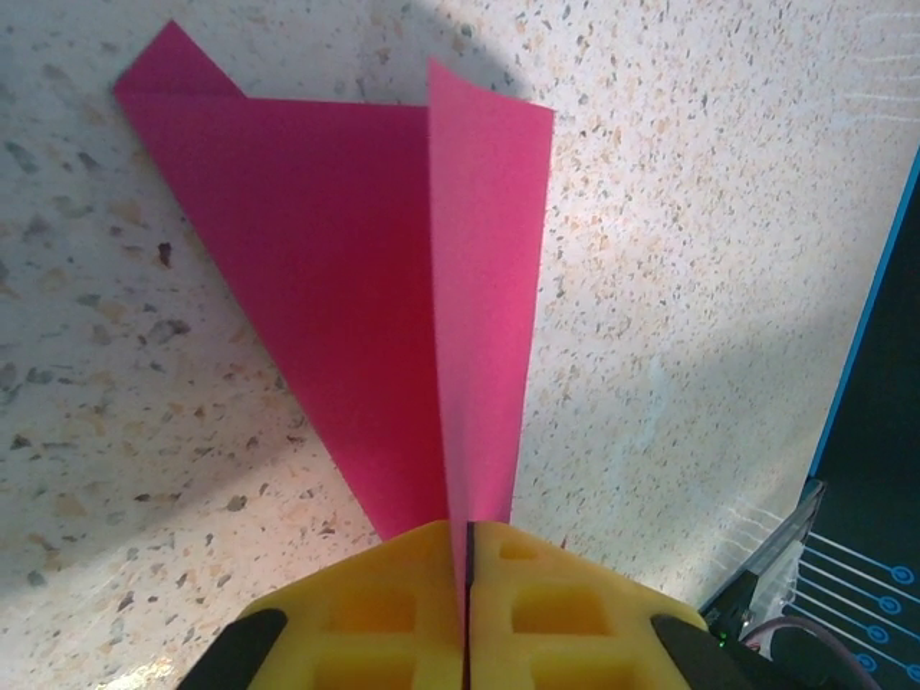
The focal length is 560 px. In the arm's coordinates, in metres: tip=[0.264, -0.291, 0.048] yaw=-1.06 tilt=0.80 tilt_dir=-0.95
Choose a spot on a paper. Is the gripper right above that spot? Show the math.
Paper: pixel (371, 233)
Spot straight below the gripper: (351, 467)
Gap right in the picture ≈ 0.006 m
Gap up in the picture ≈ 0.048 m
Picture right, in the arm's axes = (cos(yaw), sin(yaw)) = (cos(-1.06), sin(-1.06)) = (0.489, -0.872)
Picture up, in the arm's axes = (-sin(yaw), cos(yaw)) = (0.872, 0.489)
Move = gap right × picture right + gap up × picture up = 0.006 × (0.489, -0.872) + 0.048 × (0.872, 0.489) = (0.045, 0.018) m
New position = tip + move = (0.264, -0.291) + (0.045, 0.018) = (0.309, -0.273) m
Distance to move = √(0.045² + 0.018²) = 0.048 m
Lined up (within 0.02 m)? 0.048 ≥ 0.02, so no
